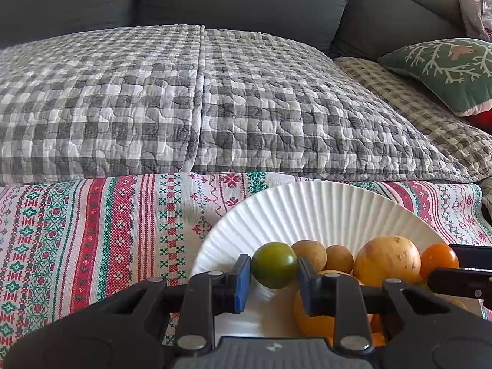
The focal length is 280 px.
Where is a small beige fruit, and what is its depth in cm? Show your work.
Position in the image: (305, 246)
Endpoints: (297, 241), (325, 262)
Size in pixels = √((325 − 297)² + (262 − 241)²) = 35 px
Actual size ≈ 2.3 cm
Distance from the camera = focal length × actual size ÷ size in pixels = 280 × 2.3 ÷ 35 = 18.4 cm
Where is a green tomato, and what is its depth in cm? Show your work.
Position in the image: (274, 266)
Endpoints: (260, 246), (289, 283)
Size in pixels = √((289 − 260)² + (283 − 246)²) = 47 px
Actual size ≈ 2.5 cm
Distance from the camera = focal length × actual size ÷ size in pixels = 280 × 2.5 ÷ 47 = 14.9 cm
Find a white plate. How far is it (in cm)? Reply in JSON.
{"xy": [328, 213], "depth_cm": 21.7}
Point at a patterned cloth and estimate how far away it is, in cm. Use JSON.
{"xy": [64, 245], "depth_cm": 16.4}
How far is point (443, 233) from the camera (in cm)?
27.3
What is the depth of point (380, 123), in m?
0.325
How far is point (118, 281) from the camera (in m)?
0.160
